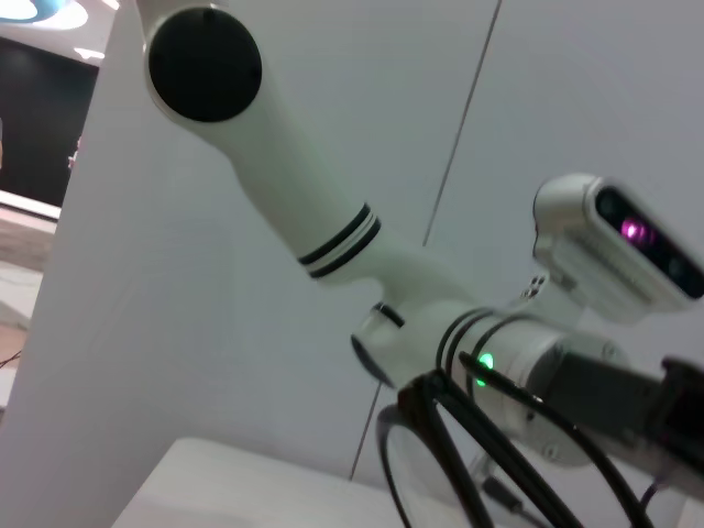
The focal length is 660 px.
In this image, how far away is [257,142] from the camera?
0.395 meters

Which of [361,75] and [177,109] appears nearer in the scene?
[177,109]

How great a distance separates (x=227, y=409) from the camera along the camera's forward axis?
2.371ft

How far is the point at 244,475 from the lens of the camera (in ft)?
2.194

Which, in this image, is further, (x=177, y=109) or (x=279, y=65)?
(x=279, y=65)

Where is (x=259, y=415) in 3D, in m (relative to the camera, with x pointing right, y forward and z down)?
(-0.109, 0.724, 0.162)

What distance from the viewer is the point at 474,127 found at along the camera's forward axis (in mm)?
718

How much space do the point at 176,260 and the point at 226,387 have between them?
14.7cm

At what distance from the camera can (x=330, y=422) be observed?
728mm

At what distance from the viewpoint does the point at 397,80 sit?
27.99 inches

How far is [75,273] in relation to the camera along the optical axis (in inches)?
27.76

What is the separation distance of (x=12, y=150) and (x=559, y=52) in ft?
5.149

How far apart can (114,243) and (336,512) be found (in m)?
0.356

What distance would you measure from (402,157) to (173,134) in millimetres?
242

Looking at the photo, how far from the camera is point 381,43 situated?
708 millimetres

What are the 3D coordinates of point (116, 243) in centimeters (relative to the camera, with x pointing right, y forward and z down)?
(-25.6, 70.5, -2.3)

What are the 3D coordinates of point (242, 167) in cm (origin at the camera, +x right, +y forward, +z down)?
(-7.1, 40.7, -6.0)

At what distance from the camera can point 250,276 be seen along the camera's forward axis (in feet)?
2.345

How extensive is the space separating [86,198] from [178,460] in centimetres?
28.6

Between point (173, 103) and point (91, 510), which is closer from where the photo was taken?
point (173, 103)

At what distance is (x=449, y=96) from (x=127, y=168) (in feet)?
1.144
